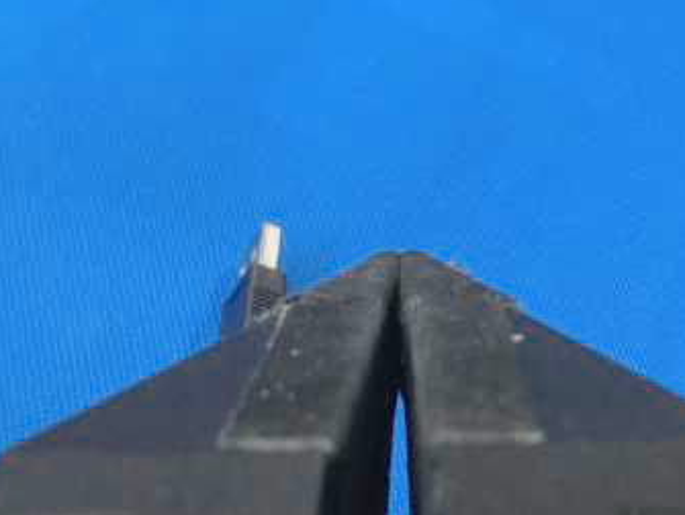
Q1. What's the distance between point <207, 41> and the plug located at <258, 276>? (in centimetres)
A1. That's roughly 7.9 centimetres.

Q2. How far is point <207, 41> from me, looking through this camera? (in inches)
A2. 12.4 inches.

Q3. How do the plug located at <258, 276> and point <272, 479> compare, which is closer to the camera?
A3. It's point <272, 479>.

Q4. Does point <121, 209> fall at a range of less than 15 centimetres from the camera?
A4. no

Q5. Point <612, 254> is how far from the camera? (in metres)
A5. About 0.298 metres from the camera.

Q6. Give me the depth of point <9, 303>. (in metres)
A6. That's 0.262 metres.

